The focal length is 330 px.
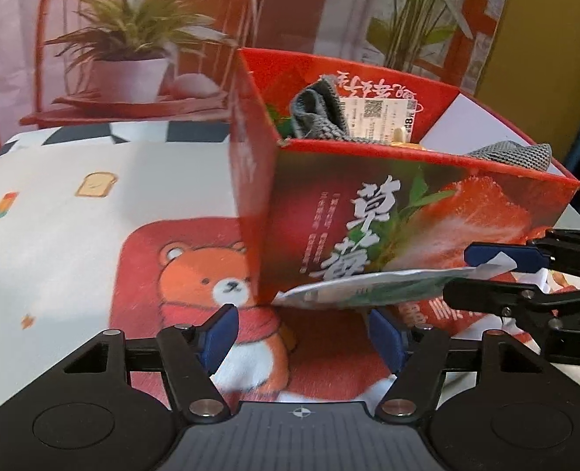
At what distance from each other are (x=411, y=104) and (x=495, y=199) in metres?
0.229

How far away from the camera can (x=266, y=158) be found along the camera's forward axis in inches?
6.66

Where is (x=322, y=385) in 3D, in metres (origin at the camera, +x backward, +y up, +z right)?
(-0.193, -0.096, 0.020)

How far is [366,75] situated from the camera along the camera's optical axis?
347 mm

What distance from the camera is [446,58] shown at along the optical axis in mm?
555

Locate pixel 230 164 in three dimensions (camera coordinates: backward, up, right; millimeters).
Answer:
(-360, 79, -68)

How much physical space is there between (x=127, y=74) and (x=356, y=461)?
618 millimetres

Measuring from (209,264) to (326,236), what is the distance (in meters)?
0.106

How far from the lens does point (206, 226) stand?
28.3 centimetres

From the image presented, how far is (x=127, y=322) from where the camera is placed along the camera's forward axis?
20.1 cm

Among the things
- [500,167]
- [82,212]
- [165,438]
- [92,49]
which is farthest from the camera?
[92,49]

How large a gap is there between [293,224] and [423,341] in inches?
4.14

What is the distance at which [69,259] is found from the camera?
0.226 meters

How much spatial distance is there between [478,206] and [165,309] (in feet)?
0.768

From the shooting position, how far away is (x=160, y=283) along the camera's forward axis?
23.0cm

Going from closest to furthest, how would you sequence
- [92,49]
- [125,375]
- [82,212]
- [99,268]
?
[125,375] < [99,268] < [82,212] < [92,49]

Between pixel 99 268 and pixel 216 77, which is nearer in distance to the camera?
pixel 99 268

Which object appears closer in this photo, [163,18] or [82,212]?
[82,212]

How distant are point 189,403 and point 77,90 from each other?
62.8cm

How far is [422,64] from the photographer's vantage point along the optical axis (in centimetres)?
56.1

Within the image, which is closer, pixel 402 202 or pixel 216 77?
pixel 402 202

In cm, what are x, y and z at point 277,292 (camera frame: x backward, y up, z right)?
(-22.3, -3.9, -0.9)

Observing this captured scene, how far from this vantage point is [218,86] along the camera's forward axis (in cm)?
54.3
